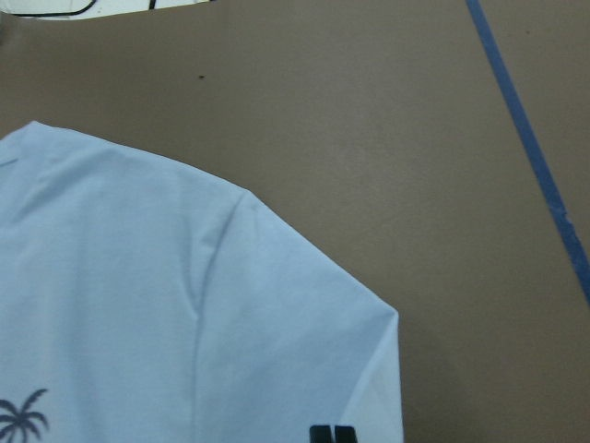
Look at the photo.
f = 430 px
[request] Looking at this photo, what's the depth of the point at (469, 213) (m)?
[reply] 0.263
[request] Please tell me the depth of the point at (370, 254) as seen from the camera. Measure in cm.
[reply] 25.5
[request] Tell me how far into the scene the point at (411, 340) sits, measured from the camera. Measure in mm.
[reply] 234
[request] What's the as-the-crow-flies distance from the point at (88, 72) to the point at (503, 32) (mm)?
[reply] 317
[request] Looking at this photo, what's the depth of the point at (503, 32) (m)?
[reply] 0.322
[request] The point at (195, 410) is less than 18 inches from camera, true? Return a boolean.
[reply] true
